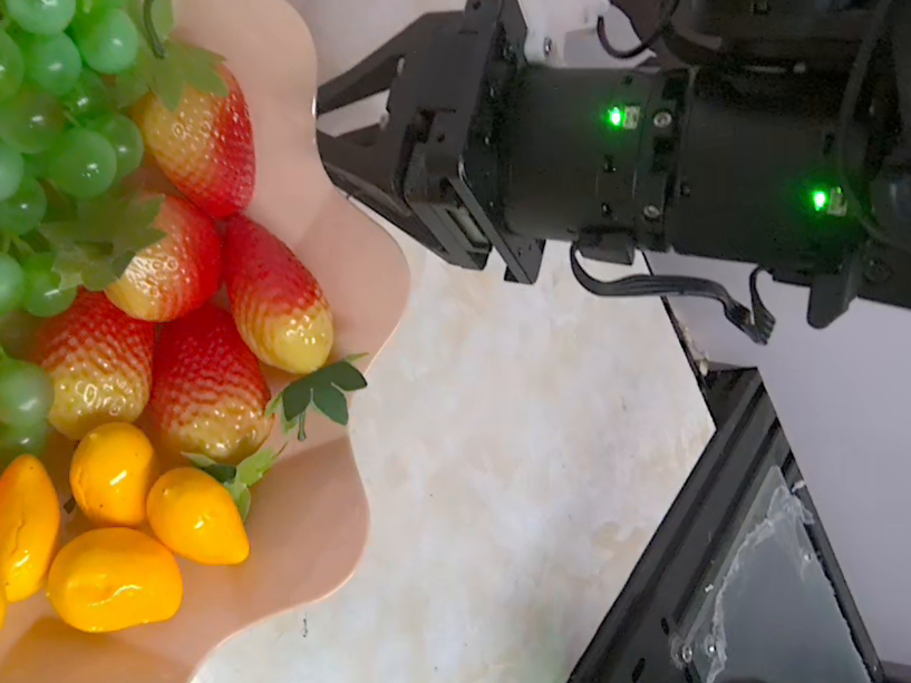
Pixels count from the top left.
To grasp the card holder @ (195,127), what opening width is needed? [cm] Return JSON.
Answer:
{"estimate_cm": null}
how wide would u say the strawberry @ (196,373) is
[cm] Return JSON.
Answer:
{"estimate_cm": 4.1}
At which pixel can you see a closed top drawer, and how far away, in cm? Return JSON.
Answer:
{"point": null, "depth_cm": null}
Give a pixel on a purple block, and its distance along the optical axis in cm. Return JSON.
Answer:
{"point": null, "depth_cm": null}
